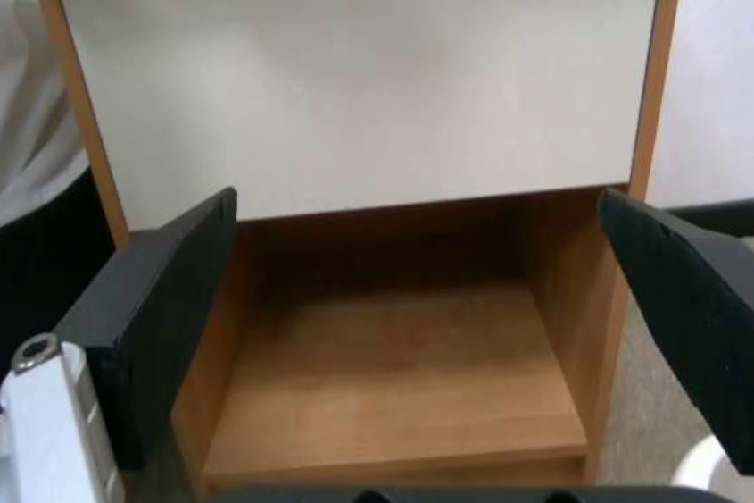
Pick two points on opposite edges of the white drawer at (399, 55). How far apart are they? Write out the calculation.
Real span ~ 35.6 cm
Edge pixels: (88, 89), (650, 28)
Span in pixels = sqrt((650 - 88)**2 + (89 - 28)**2) = 565 px
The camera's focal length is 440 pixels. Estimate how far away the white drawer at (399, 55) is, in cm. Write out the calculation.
Depth = focal length * real span / span in pixels = 440 * 35.6 / 565 = 27.7 cm
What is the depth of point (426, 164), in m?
0.299
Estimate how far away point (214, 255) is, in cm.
11.1
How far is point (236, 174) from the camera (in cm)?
30.1
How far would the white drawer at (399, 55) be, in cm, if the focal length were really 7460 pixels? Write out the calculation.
Depth = focal length * real span / span in pixels = 7460 * 35.6 / 565 = 470.0 cm
